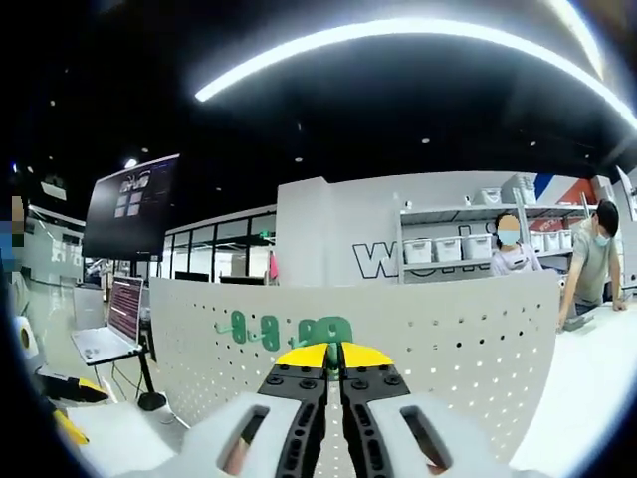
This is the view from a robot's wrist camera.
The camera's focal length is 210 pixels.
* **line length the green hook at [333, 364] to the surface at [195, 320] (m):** 0.28
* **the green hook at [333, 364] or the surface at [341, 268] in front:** green hook at [333, 364]
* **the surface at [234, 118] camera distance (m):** 1.82
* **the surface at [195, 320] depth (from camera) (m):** 0.27
